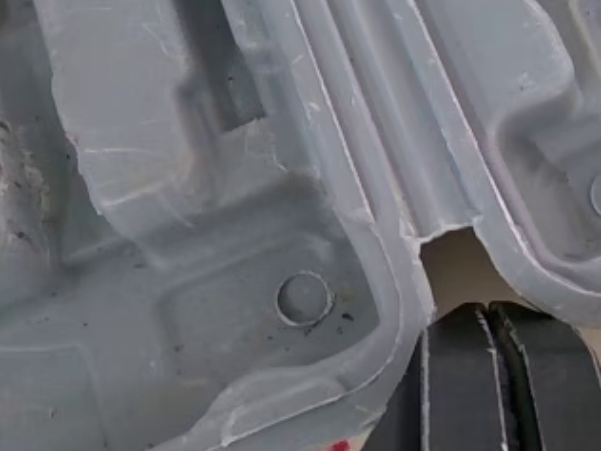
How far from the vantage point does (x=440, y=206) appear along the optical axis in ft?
0.30

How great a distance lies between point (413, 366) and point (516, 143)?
34 millimetres

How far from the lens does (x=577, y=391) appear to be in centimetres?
7.1

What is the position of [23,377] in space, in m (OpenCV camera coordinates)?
(-0.041, 0.023, 0.119)

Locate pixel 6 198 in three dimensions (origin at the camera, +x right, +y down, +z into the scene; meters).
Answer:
(-0.042, -0.004, 0.117)

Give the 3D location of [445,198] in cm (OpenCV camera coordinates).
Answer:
(1.8, -0.3, 9.3)

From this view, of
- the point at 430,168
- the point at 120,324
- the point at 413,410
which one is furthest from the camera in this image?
the point at 120,324

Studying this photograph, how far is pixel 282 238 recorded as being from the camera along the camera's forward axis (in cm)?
11.0

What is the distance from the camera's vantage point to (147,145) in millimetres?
111

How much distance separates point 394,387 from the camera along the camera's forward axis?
8.6cm

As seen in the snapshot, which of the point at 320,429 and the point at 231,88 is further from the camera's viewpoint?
the point at 231,88

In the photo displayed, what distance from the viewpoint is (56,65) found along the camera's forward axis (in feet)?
0.39

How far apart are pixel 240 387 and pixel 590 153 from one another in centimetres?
5.6

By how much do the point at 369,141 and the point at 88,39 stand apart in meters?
0.05

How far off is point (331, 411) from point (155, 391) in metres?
0.04

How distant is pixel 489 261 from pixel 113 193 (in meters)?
0.05

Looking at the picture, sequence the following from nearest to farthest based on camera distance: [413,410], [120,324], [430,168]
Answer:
1. [413,410]
2. [430,168]
3. [120,324]

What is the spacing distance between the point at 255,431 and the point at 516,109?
5.2cm

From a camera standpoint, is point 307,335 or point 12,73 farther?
point 12,73

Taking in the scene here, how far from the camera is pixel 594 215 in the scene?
0.315ft

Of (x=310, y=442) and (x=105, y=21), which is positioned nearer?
(x=310, y=442)

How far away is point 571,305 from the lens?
8.6cm

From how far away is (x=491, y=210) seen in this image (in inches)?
3.57
